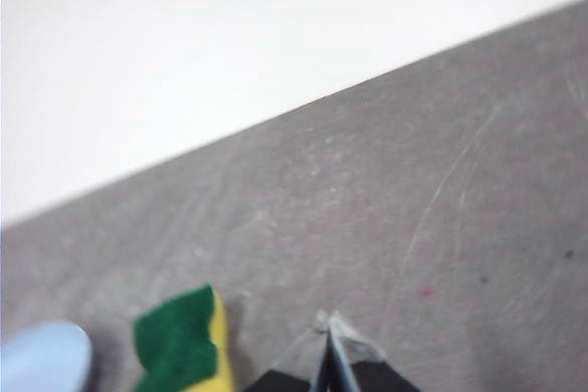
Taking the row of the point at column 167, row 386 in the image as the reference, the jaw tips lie above it.
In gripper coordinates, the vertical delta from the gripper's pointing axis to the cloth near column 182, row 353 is 11cm down.
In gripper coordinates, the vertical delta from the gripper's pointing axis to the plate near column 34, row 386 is 19cm down.
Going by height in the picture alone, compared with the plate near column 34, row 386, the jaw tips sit higher.
